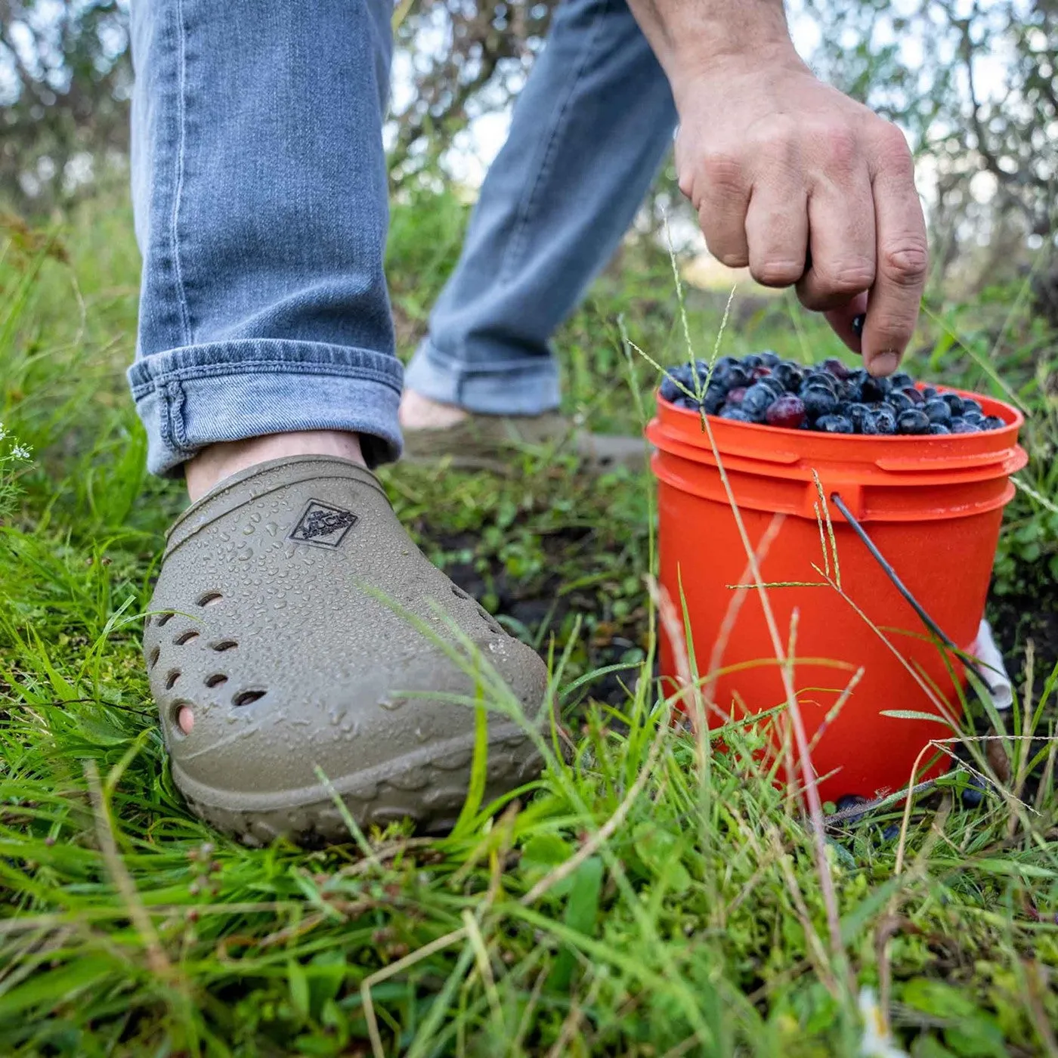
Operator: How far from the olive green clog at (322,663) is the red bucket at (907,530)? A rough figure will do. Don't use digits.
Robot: Three hundred millimetres
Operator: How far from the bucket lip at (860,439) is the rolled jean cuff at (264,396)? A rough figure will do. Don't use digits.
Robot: Two hundred eighty-four millimetres
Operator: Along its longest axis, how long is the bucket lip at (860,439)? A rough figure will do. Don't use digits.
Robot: One hundred eighty-two millimetres
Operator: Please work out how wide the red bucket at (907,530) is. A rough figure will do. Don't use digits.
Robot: Two hundred twelve millimetres
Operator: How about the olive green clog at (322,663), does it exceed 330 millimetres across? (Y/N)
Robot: N
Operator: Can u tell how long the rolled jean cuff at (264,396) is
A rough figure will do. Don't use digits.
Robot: One hundred twenty-four millimetres
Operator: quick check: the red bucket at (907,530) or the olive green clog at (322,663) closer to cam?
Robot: The olive green clog
